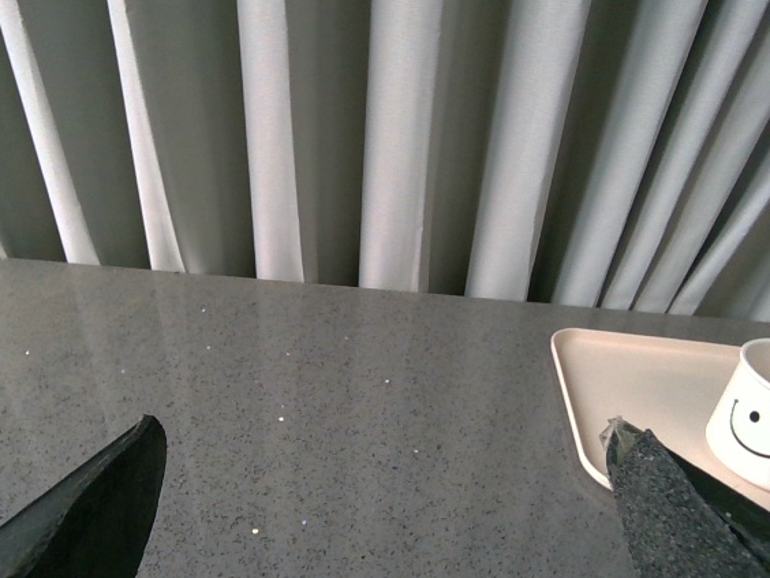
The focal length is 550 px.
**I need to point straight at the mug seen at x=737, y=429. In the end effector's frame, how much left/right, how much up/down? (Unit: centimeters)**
In the tool frame, pointing the fingers straight at the mug seen at x=737, y=429 calls for a shift of 29.8 centimeters to the right and 20.4 centimeters down.

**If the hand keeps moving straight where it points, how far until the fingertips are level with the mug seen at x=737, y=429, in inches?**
Still 9.2 inches.

